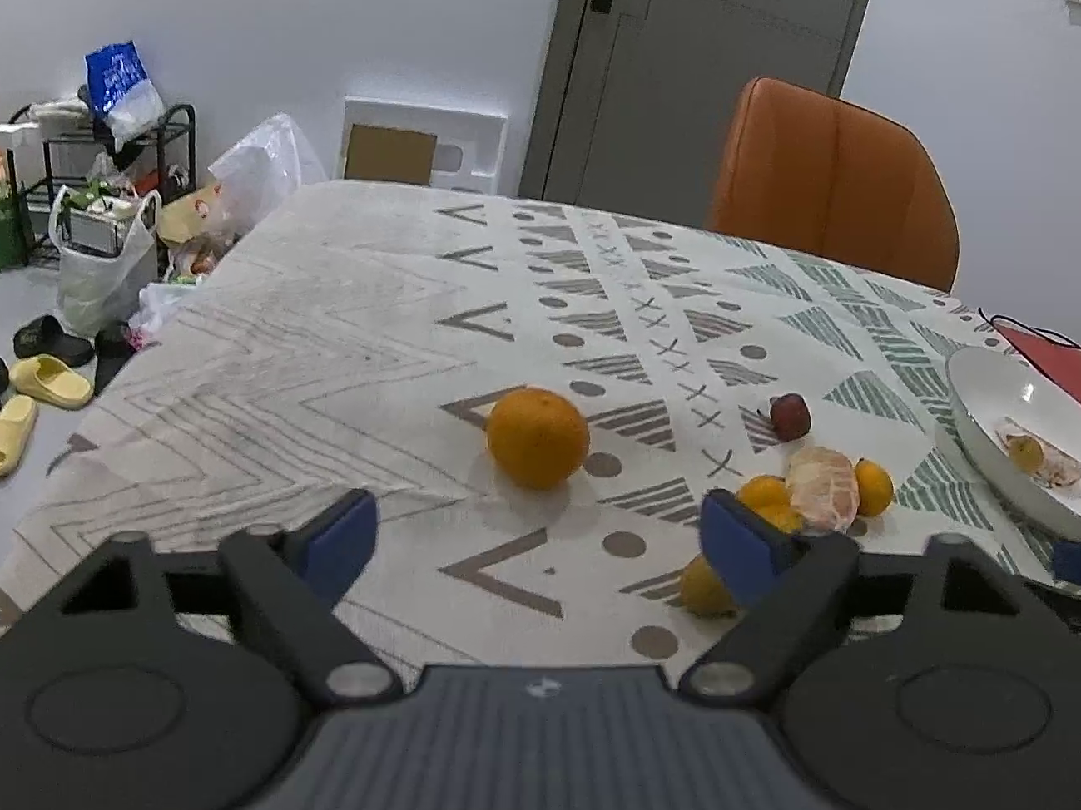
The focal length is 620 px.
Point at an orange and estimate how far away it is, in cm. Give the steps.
Location: (537, 433)
Endpoints: (501, 397), (570, 474)
Apparent span = sqrt((570 - 501)^2 + (474 - 397)^2) = 103 px
Real span: about 4.2 cm
Distance = focal length * real span / apparent span = 620 * 4.2 / 103 = 25.3 cm
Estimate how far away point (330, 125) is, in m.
1.601
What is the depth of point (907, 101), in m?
1.317
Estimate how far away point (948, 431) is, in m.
0.361
